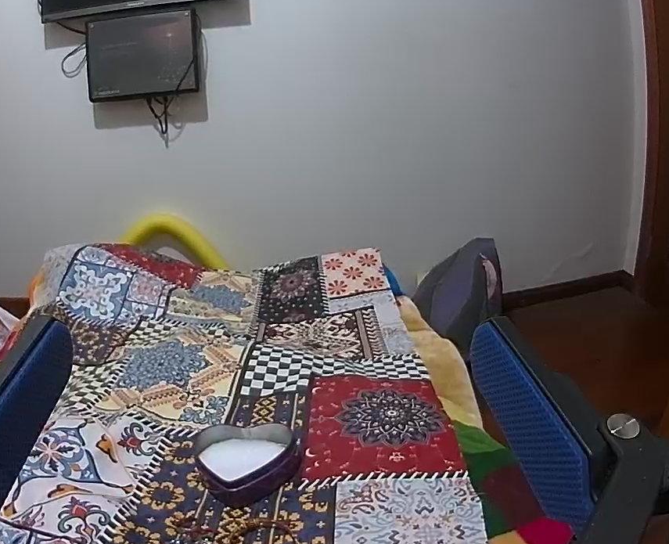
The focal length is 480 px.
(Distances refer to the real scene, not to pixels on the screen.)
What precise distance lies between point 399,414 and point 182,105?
138.0cm

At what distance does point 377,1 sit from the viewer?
1506mm

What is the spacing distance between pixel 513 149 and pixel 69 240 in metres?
1.761

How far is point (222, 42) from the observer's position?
1.479 meters

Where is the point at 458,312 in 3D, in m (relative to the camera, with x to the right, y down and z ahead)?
(0.420, 0.146, 1.611)

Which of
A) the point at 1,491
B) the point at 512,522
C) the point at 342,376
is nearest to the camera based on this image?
the point at 1,491

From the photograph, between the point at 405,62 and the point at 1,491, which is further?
the point at 405,62

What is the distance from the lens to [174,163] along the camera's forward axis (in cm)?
160.4

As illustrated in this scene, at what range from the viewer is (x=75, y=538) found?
317mm

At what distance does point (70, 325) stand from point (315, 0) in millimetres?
1317

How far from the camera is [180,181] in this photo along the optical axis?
162.8 centimetres

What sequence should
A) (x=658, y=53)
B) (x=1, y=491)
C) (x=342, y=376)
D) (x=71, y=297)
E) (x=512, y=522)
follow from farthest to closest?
(x=658, y=53), (x=71, y=297), (x=342, y=376), (x=512, y=522), (x=1, y=491)

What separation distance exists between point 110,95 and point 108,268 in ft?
2.747

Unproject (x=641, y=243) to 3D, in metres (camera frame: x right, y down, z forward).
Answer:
(1.441, -0.067, 1.935)

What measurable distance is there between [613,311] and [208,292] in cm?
178.2

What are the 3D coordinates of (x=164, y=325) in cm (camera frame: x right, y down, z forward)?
(-30.3, 10.3, 83.8)

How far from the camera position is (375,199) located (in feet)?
5.771

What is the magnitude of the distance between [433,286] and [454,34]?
926mm

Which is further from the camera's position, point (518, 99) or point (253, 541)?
point (518, 99)

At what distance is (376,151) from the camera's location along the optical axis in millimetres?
1696

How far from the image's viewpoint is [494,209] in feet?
6.090

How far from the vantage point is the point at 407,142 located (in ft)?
5.585
